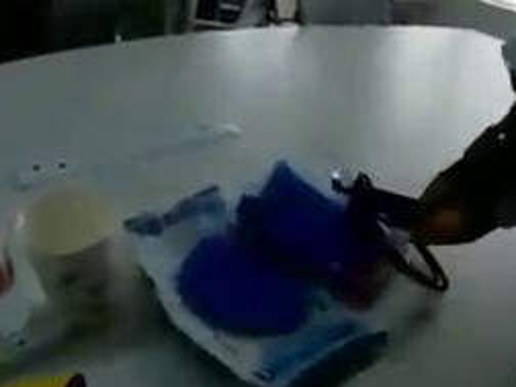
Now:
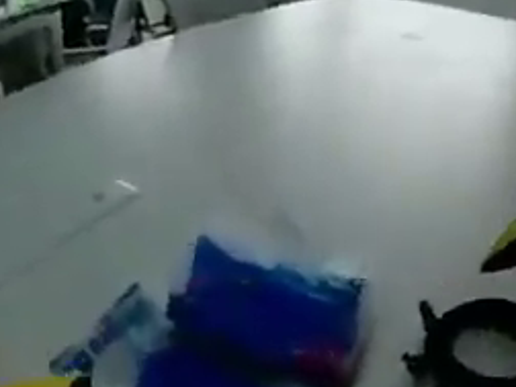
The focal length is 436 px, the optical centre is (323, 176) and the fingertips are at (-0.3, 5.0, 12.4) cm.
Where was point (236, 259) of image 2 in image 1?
[306, 183]
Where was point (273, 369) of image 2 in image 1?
[310, 274]
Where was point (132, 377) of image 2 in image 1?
[187, 249]
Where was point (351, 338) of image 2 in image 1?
[372, 267]
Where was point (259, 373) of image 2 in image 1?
[296, 274]
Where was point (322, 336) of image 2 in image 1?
[354, 261]
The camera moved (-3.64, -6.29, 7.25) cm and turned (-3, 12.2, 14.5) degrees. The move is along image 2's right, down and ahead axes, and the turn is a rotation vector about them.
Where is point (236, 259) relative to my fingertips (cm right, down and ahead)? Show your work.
In image 1: (306, 183)
Lens distortion: small
Without the rotation = (306, 183) rotated by (3, -12.2, -14.5) degrees = (211, 176)
Parallax in y = 176 - 259 = -83 px
Pixels from centre = 176 - 176 = 0 px
Depth = (focal length * move down - pixels from centre * move ahead) / parallax = (436 * (-6.29) - 0 * 7.25) / (-83) = (-2742.44 - 0) / (-83) = -2742.44 / (-83) = 33.0 cm
Right of the camera: about -6.8 cm
Down from the camera: about 6.5 cm
From the fingertips = (right, down, depth) - fingertips = (-6.8, 6.5, 33.0) - (-0.3, 5.0, 12.4) = (-6.5, 1.5, 20.6) cm
Is that point where the fingertips would close? no
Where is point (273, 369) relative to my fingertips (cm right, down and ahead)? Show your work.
In image 1: (310, 274)
Lens distortion: too large to triangulate
Estimated depth: about 28.3 cm
Right of the camera: about -3.5 cm
Down from the camera: about 13.6 cm
From the fingertips = (right, down, depth) - fingertips = (-3.5, 13.6, 28.3) - (-0.3, 5.0, 12.4) = (-3.2, 8.6, 15.9) cm
Is that point where the fingertips would close? no
